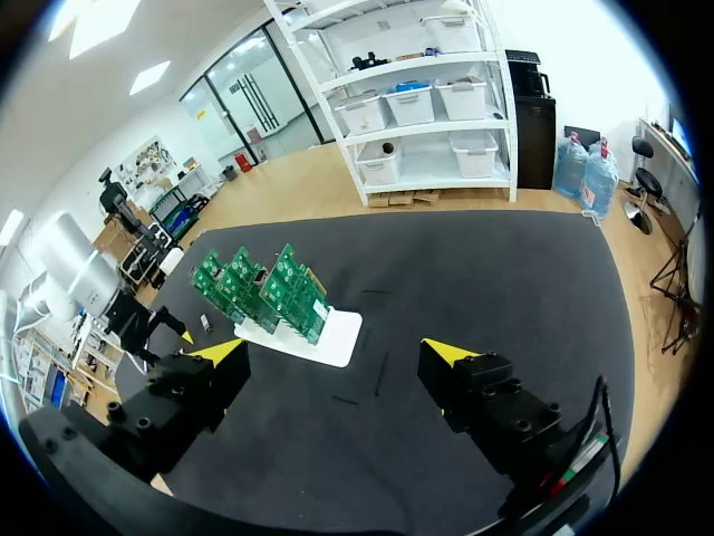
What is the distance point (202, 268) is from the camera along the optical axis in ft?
0.955

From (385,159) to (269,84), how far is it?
2795 mm

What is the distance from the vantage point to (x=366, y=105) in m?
1.182

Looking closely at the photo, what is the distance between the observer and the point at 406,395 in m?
0.224

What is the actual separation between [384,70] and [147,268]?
3.248 m

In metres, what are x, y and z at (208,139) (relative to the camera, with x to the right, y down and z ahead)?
(-2.785, -2.522, 3.863)

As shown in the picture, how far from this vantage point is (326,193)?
2168 millimetres

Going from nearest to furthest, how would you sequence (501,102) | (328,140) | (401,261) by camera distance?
(401,261) → (501,102) → (328,140)

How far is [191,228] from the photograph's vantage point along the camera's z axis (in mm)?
3197

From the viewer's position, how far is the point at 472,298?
0.271 metres

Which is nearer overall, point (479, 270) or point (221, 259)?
point (479, 270)

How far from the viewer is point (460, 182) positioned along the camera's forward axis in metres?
1.347

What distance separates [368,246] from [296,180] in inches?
99.52

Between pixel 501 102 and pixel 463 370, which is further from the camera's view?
pixel 501 102

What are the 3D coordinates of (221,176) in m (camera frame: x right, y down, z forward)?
(-2.503, -1.727, 4.236)

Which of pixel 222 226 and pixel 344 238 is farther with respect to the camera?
pixel 222 226

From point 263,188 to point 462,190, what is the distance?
2447 millimetres

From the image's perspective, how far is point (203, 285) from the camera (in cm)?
29.2

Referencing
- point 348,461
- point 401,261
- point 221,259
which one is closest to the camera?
point 348,461

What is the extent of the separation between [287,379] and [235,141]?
15.441 feet

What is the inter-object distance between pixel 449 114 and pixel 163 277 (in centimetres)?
310.4

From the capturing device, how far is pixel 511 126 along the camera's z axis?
90.4cm

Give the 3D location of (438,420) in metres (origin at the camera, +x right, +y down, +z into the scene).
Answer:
(0.102, 0.169, 0.190)
